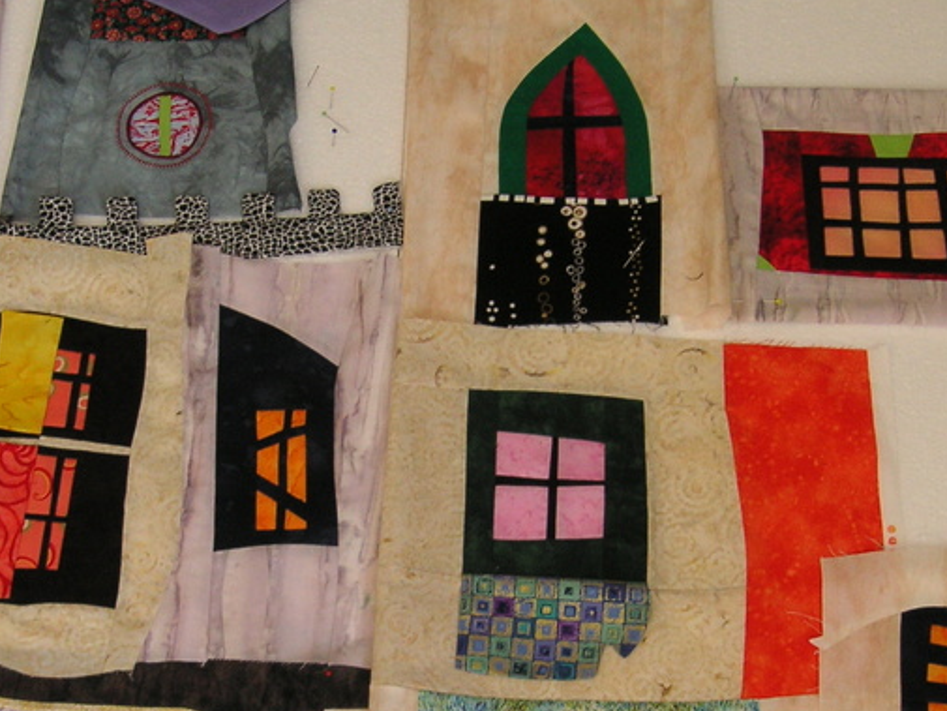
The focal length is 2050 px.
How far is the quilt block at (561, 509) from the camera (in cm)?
145.1
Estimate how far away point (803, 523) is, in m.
1.44
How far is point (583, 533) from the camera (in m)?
1.45
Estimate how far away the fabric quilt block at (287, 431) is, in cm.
147.2
